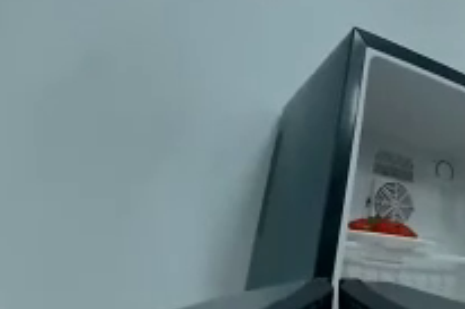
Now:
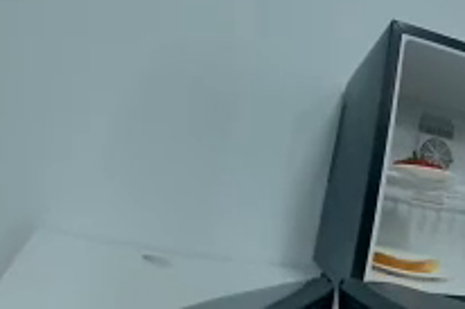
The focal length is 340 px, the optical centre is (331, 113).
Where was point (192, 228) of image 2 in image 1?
[71, 304]
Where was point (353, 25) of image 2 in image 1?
[294, 38]
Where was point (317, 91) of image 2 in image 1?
[245, 117]
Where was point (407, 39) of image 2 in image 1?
[373, 55]
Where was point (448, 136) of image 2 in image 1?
[407, 179]
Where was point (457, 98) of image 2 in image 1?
[421, 133]
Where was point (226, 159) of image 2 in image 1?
[118, 207]
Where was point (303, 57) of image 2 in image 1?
[230, 73]
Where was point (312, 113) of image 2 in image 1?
[238, 146]
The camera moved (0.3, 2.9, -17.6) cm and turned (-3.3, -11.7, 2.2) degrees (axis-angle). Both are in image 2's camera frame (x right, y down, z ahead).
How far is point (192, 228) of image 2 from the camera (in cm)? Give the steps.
Match in image 1: (71, 304)
Lens distortion: too large to triangulate
Estimated depth ≈ 63.7 cm
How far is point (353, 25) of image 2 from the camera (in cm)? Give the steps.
Match in image 1: (294, 38)
Lens distortion: small
Without the rotation = (294, 38) rotated by (3.3, 11.7, -2.2) degrees = (360, 17)
Disparity in y = 17 − 25 = -8 px, too small to triangulate
Estimated depth ≈ 96.4 cm
